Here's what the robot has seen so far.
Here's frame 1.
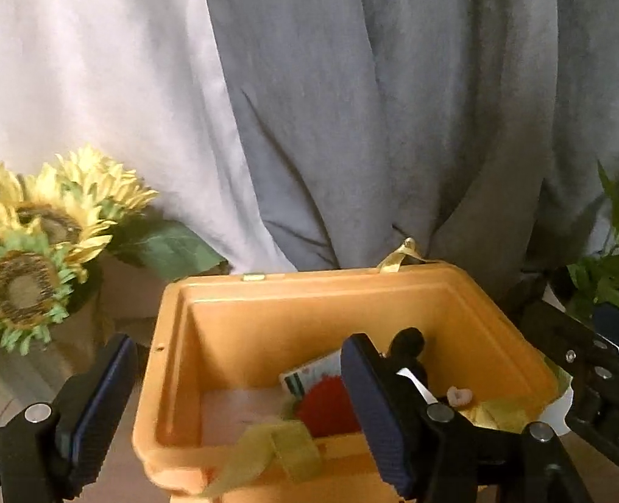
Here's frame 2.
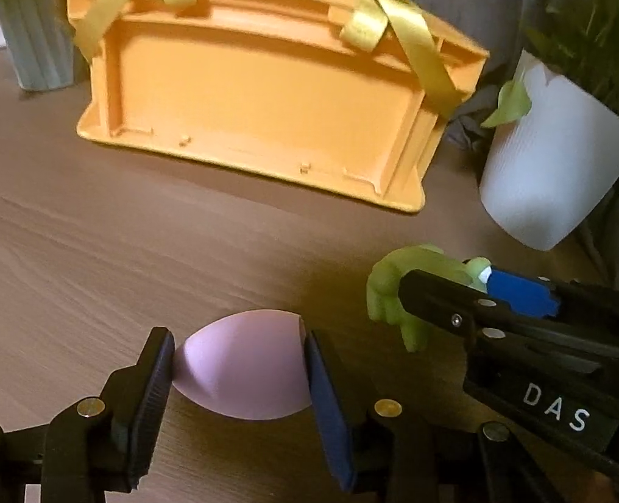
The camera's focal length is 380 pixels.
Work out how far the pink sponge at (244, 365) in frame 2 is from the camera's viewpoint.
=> 4.3 in
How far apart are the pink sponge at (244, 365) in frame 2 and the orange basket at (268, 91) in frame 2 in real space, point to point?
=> 7.5 in
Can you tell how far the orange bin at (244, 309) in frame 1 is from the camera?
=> 13.3 in
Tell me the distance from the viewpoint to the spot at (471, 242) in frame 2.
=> 11.8 in
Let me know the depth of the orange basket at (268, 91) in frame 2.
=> 9.3 in
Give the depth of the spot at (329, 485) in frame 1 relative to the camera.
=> 8.7 in
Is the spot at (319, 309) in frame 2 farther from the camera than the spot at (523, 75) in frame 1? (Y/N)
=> N
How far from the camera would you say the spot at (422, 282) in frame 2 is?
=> 6.1 in
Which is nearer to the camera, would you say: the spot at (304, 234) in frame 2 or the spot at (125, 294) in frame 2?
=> the spot at (125, 294) in frame 2
